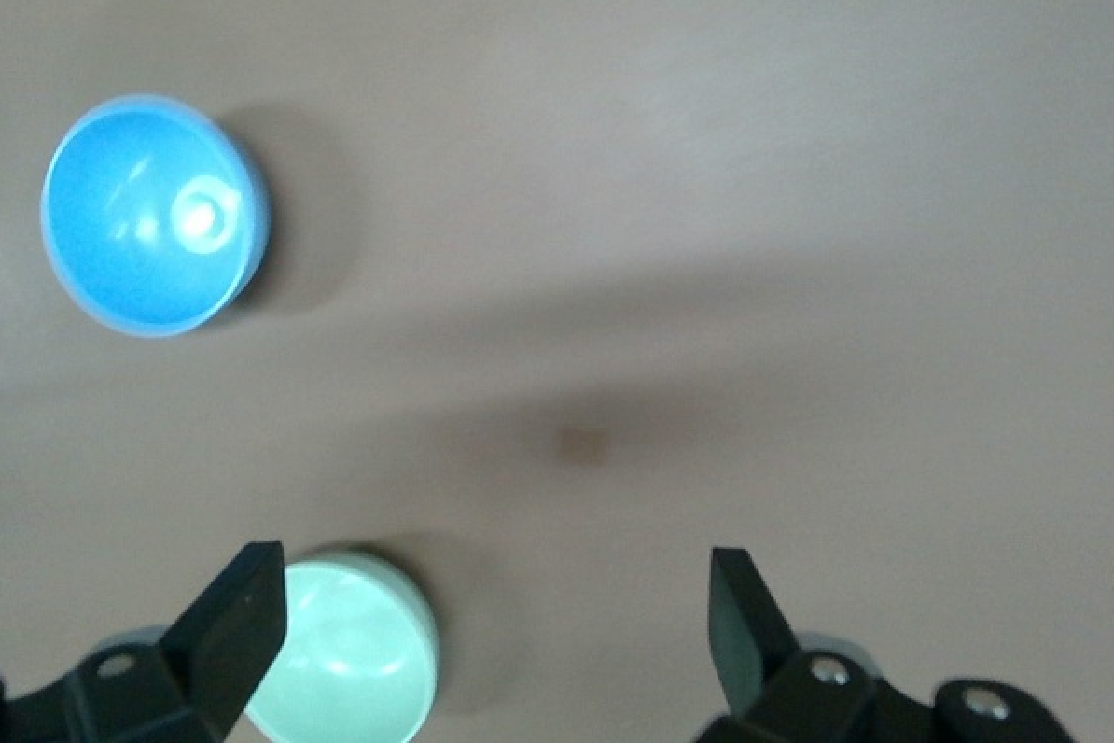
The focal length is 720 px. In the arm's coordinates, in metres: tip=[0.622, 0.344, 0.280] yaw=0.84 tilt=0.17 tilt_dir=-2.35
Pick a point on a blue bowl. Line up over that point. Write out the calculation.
Blue bowl: at (155, 206)
Where the gripper would land: (605, 345)
Offset right in the image ≈ -0.279 m
Offset up in the image ≈ 0.090 m
Image right, in the arm's axes = (cos(yaw), sin(yaw)) = (cos(0.84), sin(0.84)) = (0.667, 0.745)
Image up, in the arm's axes = (-sin(yaw), cos(yaw)) = (-0.745, 0.667)
Move = offset right × image right + offset up × image up = -0.279 × (0.667, 0.745) + 0.090 × (-0.745, 0.667) = (-0.253, -0.148) m
New position = tip + move = (0.622, 0.344) + (-0.253, -0.148) = (0.369, 0.196) m
Length of the move = √((-0.253)² + (-0.148)²) = 0.293 m
Lined up already (within 0.02 m)? 0.293 ≥ 0.02, so no
